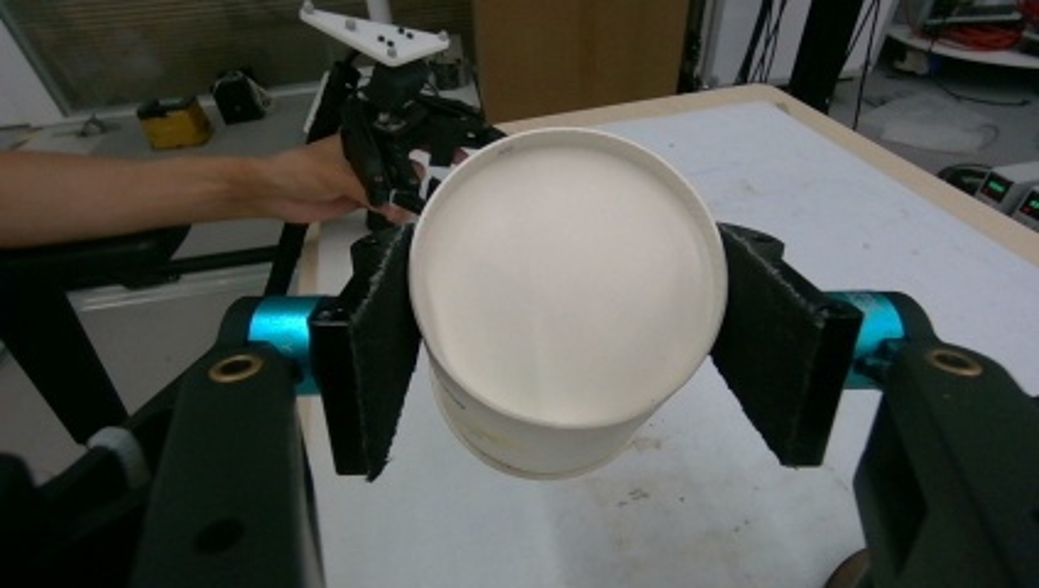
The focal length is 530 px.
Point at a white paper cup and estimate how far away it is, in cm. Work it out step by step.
Position in the image: (567, 258)
Opposite edges: (444, 182), (663, 400)
Size in pixels = √((663 - 444)² + (400 - 182)²) = 309 px
Real size ≈ 5.5 cm
Depth = focal length · real size / size in pixels = 530 · 5.5 / 309 = 9.4 cm
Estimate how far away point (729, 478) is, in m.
0.268
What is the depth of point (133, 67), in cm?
257.0
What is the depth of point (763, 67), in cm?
131.1
